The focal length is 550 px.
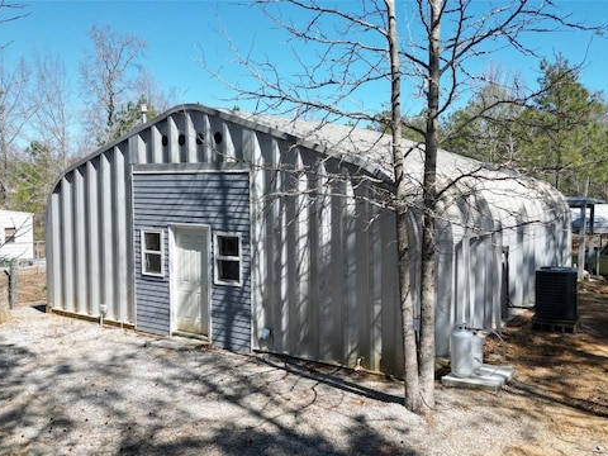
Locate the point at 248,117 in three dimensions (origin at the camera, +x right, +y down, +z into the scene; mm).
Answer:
(-955, -1921, 9603)

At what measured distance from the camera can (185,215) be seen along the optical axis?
10278mm

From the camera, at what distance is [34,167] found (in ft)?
111

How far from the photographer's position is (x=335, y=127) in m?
12.8

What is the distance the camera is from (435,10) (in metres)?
6.16

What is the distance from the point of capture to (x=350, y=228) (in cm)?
824

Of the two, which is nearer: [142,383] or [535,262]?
[142,383]

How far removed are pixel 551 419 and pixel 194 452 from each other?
4.00 m

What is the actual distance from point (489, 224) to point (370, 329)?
3456mm

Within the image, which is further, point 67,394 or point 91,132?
point 91,132

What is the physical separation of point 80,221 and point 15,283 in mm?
3871

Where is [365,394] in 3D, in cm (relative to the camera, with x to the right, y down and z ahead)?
(80, 218, 723)

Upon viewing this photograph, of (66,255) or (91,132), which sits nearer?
(66,255)

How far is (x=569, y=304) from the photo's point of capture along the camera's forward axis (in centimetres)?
1021

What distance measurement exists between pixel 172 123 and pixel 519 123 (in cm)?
671

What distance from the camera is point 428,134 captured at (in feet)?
20.6

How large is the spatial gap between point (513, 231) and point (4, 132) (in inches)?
1177

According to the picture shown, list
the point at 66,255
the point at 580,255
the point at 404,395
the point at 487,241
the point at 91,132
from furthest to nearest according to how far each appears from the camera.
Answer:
the point at 91,132 → the point at 580,255 → the point at 66,255 → the point at 487,241 → the point at 404,395

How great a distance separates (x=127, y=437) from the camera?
6151 mm

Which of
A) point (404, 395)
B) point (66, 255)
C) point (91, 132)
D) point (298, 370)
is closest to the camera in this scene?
point (404, 395)

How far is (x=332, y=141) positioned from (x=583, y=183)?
31751 millimetres

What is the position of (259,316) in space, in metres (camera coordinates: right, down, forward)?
(-0.75, 1.48, 9.30)

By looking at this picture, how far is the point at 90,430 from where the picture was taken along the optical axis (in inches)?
251
